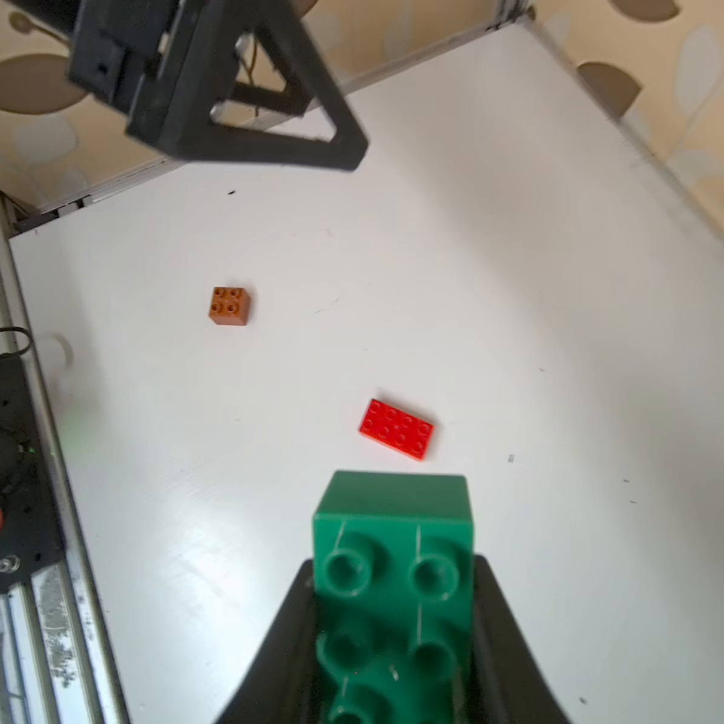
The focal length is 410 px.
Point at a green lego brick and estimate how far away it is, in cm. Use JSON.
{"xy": [391, 523], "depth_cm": 7.9}
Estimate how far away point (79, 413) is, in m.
0.395
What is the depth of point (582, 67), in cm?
50.1
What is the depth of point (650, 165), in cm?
48.2
